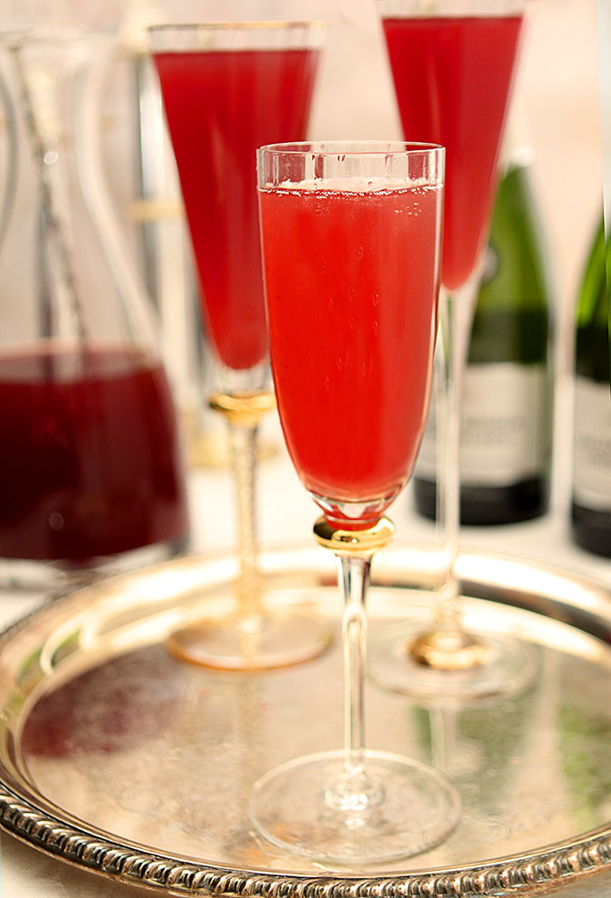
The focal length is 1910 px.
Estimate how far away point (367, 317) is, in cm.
63.6
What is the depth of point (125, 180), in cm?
127.1
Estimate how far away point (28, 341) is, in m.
0.89
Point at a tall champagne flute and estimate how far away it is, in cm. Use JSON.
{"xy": [353, 446], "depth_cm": 65.5}
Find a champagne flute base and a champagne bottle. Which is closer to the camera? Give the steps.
Champagne flute base: at (354, 816), depth: about 69.6 cm
Champagne bottle: at (503, 374), depth: about 98.7 cm
Compare the depths: 69.6 < 98.7
Closer to the camera: champagne flute base
